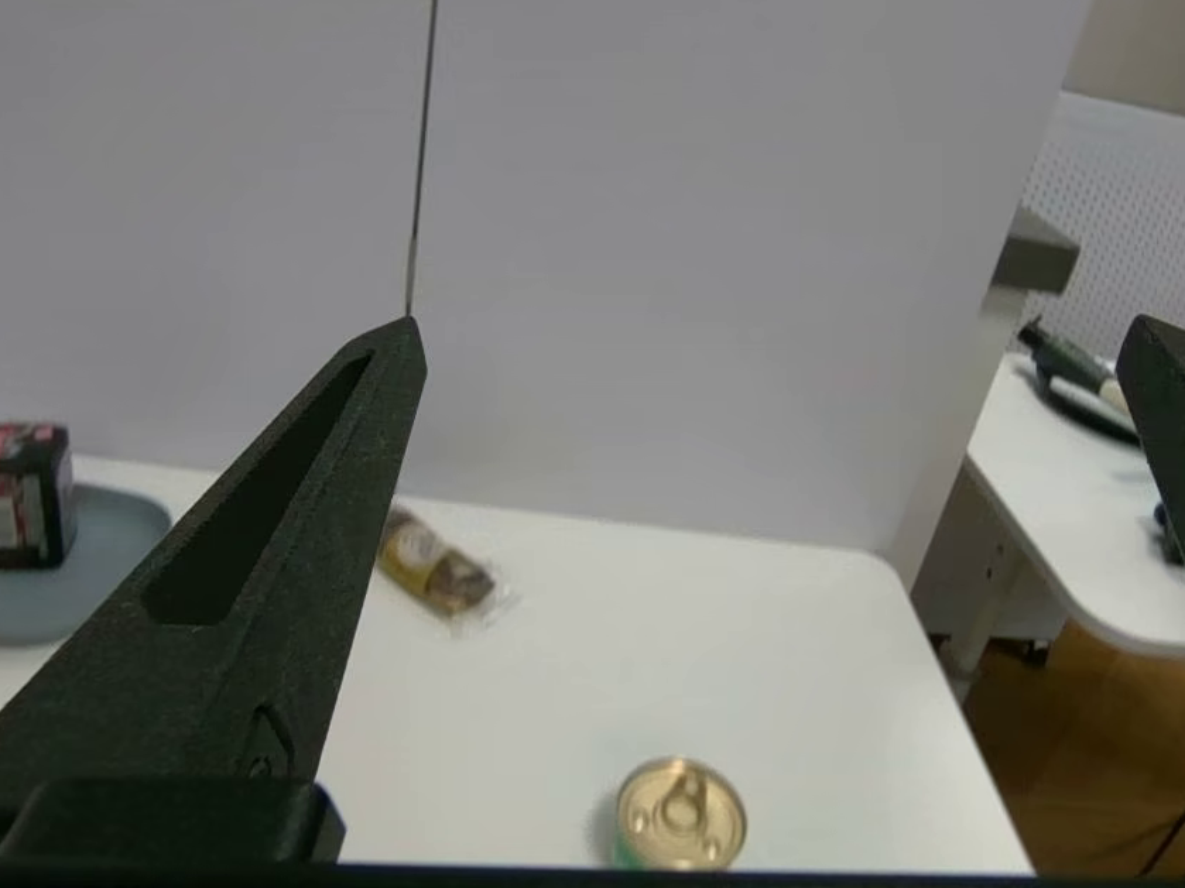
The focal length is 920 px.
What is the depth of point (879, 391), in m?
0.690
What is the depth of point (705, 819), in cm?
45.4
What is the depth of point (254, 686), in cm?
7.2
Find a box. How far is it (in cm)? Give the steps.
Location: (20, 462)
Opposite edges: (15, 422), (28, 567)
Size in the image = sqrt((28 - 15)^2 + (567 - 422)^2) = 146 px
Actual size: about 8.7 cm
Depth = focal length * actual size / size in the image = 920 * 8.7 / 146 = 54.8 cm
